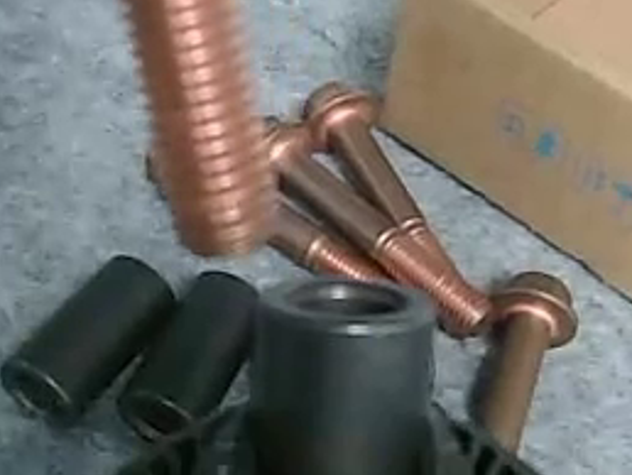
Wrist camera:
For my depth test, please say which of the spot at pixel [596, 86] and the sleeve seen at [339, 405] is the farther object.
The spot at pixel [596, 86]
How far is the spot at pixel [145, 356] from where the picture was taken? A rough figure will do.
22cm
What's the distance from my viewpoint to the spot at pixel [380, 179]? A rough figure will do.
26cm
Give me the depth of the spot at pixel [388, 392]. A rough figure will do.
12cm
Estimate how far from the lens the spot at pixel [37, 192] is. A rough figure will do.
26cm
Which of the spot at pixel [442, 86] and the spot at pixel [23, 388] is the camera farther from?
The spot at pixel [442, 86]
